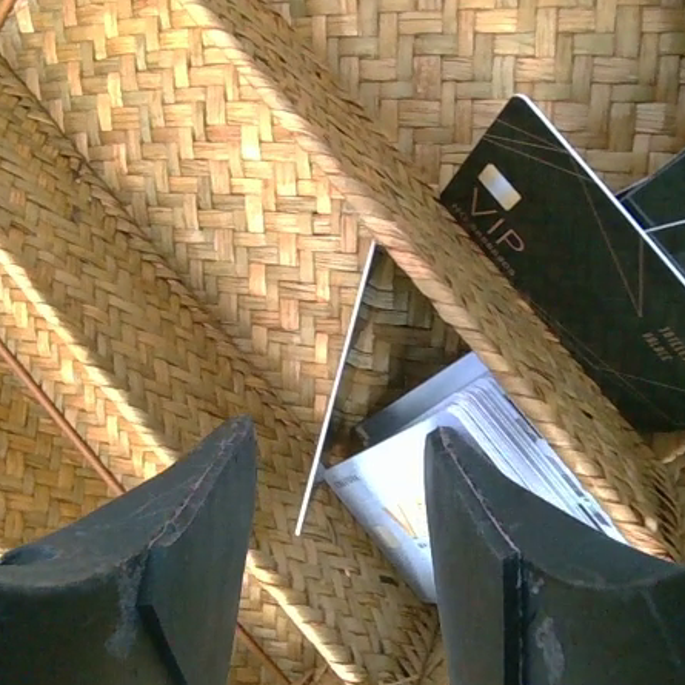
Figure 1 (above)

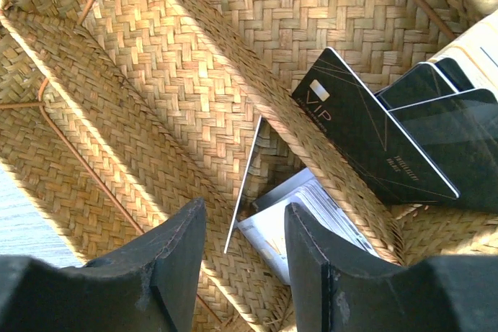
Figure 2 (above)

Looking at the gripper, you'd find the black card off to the right in this shot.
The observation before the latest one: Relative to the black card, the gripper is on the left.
